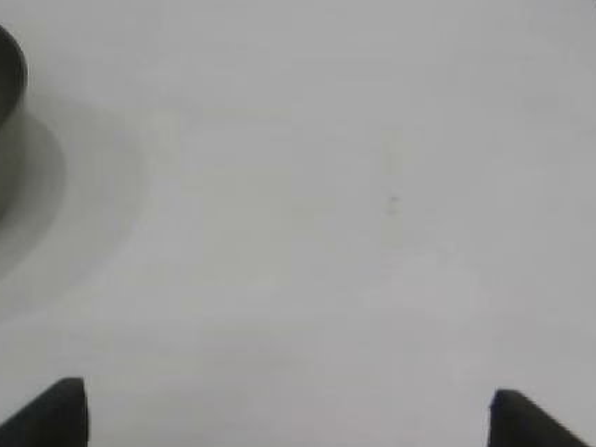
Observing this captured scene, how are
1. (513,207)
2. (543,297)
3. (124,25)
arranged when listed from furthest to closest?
(124,25) → (513,207) → (543,297)

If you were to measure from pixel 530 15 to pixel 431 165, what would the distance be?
0.712 ft

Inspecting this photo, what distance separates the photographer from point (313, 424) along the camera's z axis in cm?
35.5

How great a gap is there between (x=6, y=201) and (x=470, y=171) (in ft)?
0.983

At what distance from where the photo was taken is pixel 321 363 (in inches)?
14.94

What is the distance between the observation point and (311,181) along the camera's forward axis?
48.0cm

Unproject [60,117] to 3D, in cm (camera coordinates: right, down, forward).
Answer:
(-17.6, -7.9, 53.5)

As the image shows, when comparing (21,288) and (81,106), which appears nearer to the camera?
(21,288)

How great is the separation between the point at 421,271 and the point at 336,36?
26.3 cm

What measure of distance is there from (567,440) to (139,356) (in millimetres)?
313

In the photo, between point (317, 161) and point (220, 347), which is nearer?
point (220, 347)

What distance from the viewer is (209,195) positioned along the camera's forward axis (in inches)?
18.59

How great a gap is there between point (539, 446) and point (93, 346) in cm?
32.7

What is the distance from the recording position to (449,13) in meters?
0.625

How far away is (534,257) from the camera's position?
0.429 meters

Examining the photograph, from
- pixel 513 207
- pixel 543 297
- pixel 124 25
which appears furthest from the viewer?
pixel 124 25

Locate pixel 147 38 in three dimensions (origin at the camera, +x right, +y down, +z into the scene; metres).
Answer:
(-0.127, -0.157, 0.611)

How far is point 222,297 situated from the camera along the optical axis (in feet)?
1.350

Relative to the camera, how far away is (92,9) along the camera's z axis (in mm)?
646

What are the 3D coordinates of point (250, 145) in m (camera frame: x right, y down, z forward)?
(-0.034, -0.056, 0.508)

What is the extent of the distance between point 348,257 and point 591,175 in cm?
17.8

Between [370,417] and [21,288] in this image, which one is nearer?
[370,417]

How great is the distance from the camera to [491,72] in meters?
0.563
